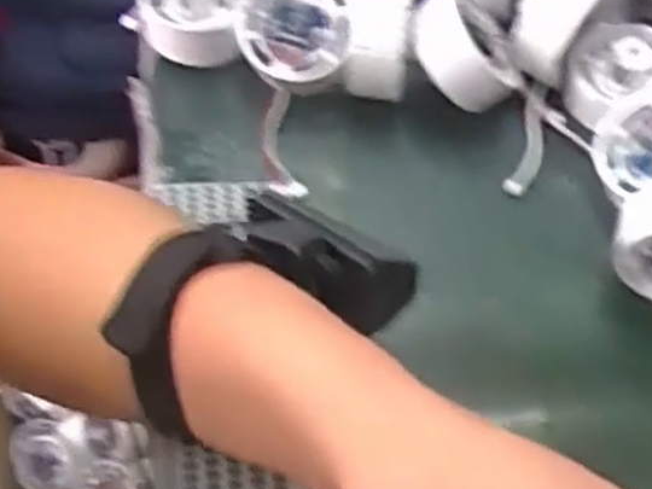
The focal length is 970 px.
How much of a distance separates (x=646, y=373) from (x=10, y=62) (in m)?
0.82

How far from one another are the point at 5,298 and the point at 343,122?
17.7cm

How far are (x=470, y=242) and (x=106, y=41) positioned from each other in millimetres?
633

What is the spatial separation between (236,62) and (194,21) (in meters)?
0.03

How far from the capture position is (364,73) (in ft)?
1.47

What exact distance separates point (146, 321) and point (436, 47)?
20.4 centimetres

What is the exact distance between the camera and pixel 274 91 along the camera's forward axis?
1.508 ft

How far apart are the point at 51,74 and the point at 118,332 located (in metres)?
0.77

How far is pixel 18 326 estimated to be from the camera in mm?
356

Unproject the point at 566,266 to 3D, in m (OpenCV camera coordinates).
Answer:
(0.107, 0.010, 0.422)

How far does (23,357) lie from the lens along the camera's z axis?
1.186ft

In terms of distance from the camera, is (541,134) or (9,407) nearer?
(541,134)

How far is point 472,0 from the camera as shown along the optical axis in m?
0.46

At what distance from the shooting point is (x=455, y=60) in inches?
17.34

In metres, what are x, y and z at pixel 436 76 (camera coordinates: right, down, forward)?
(0.051, -0.078, 0.448)

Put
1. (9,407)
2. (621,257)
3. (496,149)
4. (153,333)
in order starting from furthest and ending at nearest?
(9,407) → (496,149) → (621,257) → (153,333)

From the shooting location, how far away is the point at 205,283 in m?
0.31

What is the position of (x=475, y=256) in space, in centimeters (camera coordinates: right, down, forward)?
(6.7, 0.5, 43.1)

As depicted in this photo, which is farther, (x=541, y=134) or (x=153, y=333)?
(x=541, y=134)

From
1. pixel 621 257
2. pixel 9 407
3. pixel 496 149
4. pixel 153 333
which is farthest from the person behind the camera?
pixel 9 407

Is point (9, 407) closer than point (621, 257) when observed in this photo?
No

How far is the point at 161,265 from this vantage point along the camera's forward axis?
0.32 meters

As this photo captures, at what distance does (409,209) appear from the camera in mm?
442
